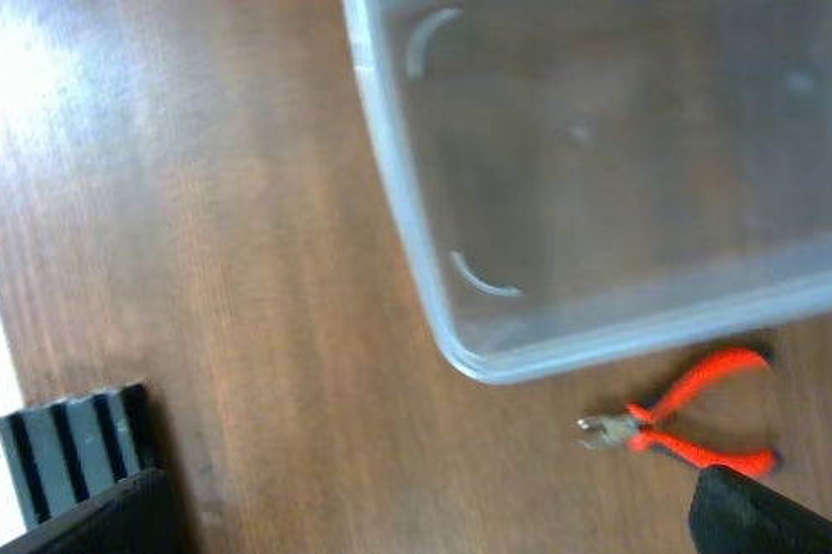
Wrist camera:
How far up or down in the gripper frame must the TCP shift to be aligned with the container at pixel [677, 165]? -> 1.2 centimeters up
What forward distance along the tool axis separates the fingertips from the pliers? -> 16.1 centimeters
Where does the container sit laterally compared with the fingertips? -> 12.6 centimeters right
Along the viewing direction, how far away is the container? -> 28.5 centimeters
Relative to my gripper, is the pliers on the left or the right? -> right
